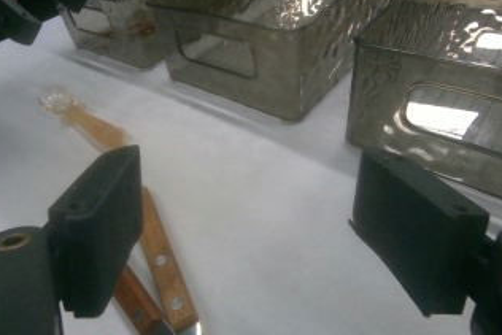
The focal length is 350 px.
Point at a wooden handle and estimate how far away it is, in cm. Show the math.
Location: (177, 299)
Endpoints: (149, 264), (173, 255)
Apparent span = √((173 - 149)² + (264 - 255)²) = 26 px
Actual span ≈ 1.3 cm
Depth = focal length · actual span / apparent span = 350 · 1.3 / 26 = 17.5 cm
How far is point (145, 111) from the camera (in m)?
0.312
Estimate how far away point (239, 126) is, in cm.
27.7
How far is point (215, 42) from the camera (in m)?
0.289
